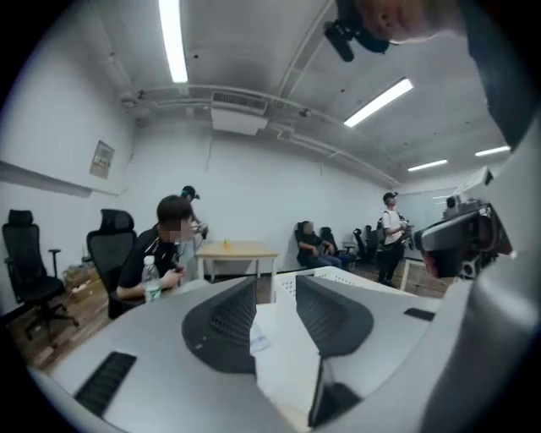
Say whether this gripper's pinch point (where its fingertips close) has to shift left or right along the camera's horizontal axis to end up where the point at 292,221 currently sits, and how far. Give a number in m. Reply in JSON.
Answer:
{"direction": "right", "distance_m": 0.397}

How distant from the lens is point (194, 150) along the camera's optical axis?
211.8cm

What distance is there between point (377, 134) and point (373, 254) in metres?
3.449

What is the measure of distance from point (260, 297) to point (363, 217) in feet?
11.991

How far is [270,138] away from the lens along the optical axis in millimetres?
2618

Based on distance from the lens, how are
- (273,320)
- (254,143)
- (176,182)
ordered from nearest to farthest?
(273,320) < (176,182) < (254,143)

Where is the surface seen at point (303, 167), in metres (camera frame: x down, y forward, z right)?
(-1.125, 2.865, 0.699)

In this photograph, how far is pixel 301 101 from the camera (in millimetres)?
2171

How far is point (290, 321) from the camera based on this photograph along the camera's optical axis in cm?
26.3

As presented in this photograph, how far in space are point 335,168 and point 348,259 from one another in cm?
233.7

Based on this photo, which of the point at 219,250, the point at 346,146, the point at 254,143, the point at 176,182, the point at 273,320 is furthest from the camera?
the point at 346,146

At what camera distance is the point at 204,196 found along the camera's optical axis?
2.190 metres

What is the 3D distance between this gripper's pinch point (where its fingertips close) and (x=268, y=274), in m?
2.702

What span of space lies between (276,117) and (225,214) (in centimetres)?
207.2

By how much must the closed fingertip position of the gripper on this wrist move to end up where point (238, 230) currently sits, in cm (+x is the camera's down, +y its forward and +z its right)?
(23.2, 227.9, -68.4)

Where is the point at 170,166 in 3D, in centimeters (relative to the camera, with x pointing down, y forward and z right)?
(-94.8, 196.6, -198.6)

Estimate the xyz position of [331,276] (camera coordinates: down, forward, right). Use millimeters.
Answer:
(238, 450, 226)

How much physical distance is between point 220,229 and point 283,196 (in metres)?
1.438

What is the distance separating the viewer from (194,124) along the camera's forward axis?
2.084m

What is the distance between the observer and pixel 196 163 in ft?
7.010

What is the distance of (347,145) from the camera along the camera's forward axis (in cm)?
313.1

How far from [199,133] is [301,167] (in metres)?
2.349

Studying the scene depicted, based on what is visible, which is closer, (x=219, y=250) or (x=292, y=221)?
(x=219, y=250)

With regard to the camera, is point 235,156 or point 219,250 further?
point 235,156

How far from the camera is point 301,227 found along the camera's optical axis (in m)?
2.637

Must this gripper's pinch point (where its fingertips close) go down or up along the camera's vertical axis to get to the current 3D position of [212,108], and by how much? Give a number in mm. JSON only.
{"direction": "up", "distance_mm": 1771}
